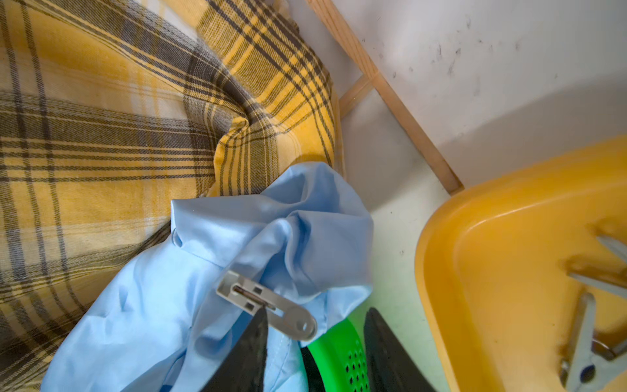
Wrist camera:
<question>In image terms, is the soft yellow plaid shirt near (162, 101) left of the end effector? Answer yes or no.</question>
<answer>Yes.</answer>
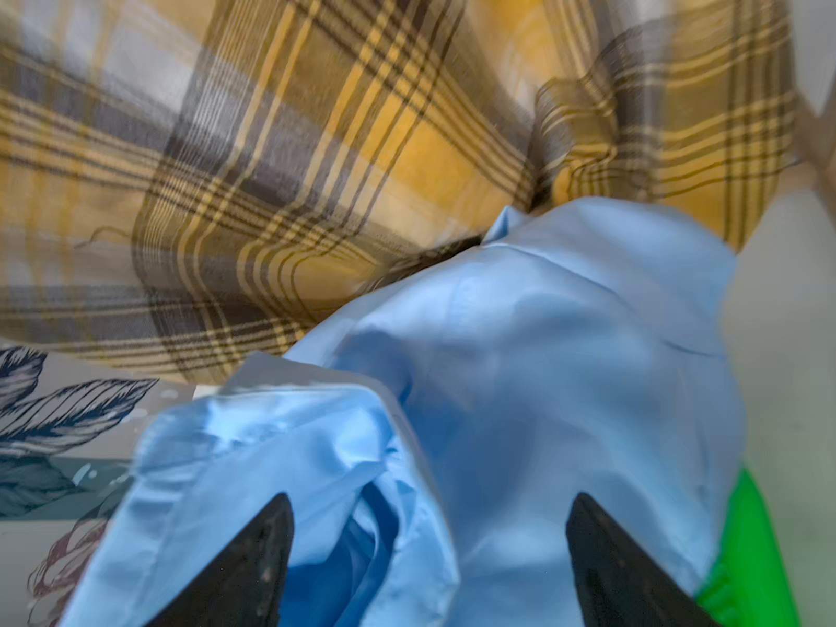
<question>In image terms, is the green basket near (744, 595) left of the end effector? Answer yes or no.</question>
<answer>No.</answer>
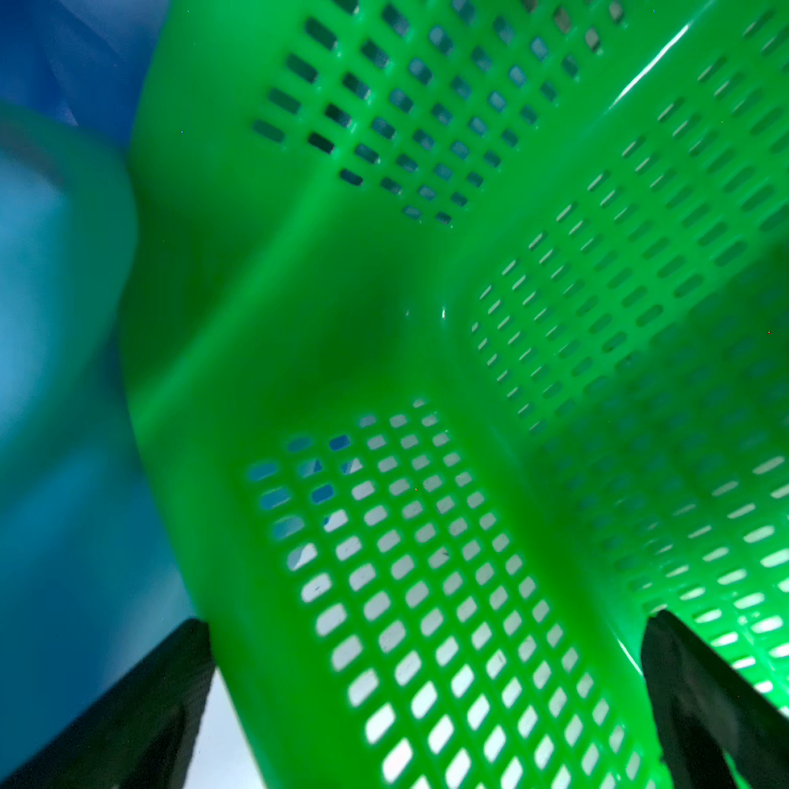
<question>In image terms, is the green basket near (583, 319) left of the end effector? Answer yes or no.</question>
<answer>No.</answer>
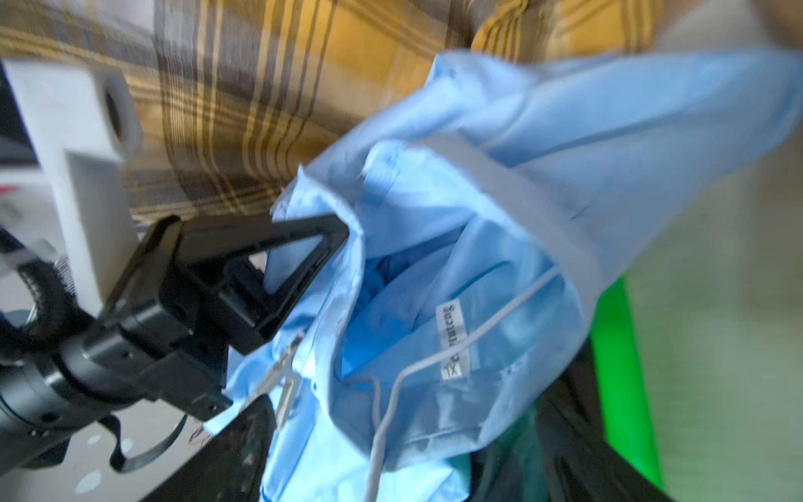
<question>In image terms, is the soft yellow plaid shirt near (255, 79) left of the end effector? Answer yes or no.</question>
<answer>Yes.</answer>
